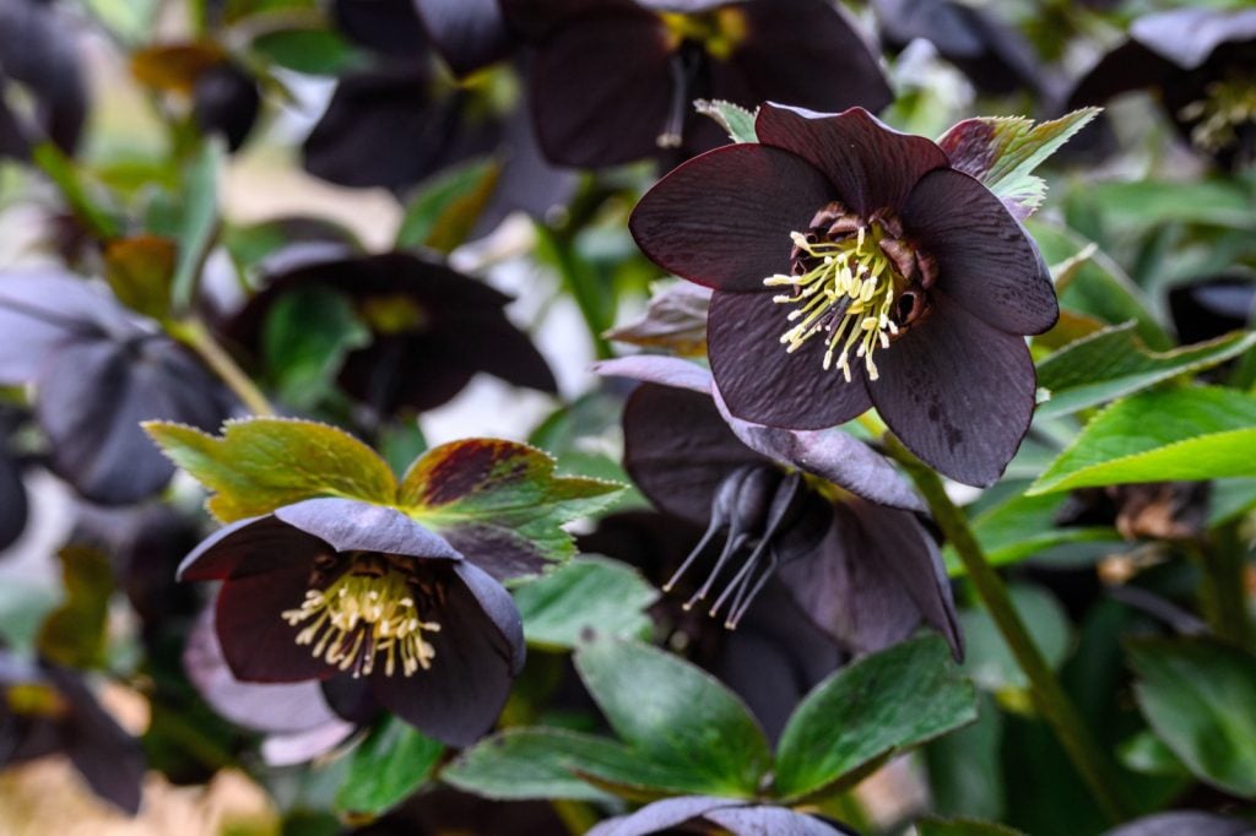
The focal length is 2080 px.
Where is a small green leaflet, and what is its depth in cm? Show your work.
Location: (1011, 153)
Opposite edges: (951, 163), (1098, 113)
Span in pixels = √((1098 - 951)² + (163 - 113)²) = 155 px
Actual span ≈ 2.2 cm
Depth = focal length · actual span / span in pixels = 2080 · 2.2 / 155 = 29.5 cm
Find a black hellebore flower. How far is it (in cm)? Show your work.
Location: (859, 285)
Opposite edges: (678, 168), (1033, 402)
Span in pixels = √((1033 - 678)² + (402 - 168)²) = 425 px
Actual span ≈ 6.3 cm
Depth = focal length · actual span / span in pixels = 2080 · 6.3 / 425 = 30.8 cm
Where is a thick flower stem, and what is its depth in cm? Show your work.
Location: (1016, 640)
Opposite edges: (892, 437), (1121, 818)
Span in pixels = √((1121 - 892)² + (818 - 437)²) = 445 px
Actual span ≈ 7.5 cm
Depth = focal length · actual span / span in pixels = 2080 · 7.5 / 445 = 35.1 cm
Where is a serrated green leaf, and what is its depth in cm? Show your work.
Location: (274, 463)
Opposite edges: (149, 433), (395, 478)
Span in pixels = √((395 - 149)² + (478 - 433)²) = 250 px
Actual span ≈ 4.1 cm
Depth = focal length · actual span / span in pixels = 2080 · 4.1 / 250 = 34.1 cm
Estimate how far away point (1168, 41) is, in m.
0.400
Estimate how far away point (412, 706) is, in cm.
34.8
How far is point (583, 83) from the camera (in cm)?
39.9
